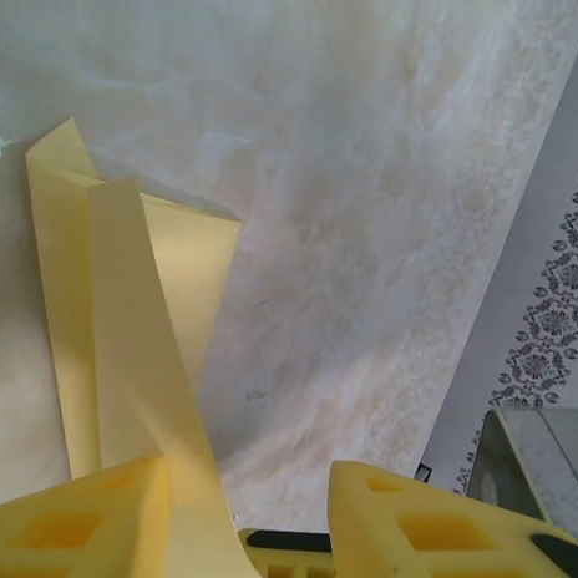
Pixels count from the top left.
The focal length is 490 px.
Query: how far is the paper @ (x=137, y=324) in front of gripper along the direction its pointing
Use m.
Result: approx. 0.013 m
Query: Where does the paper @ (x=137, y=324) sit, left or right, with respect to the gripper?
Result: left
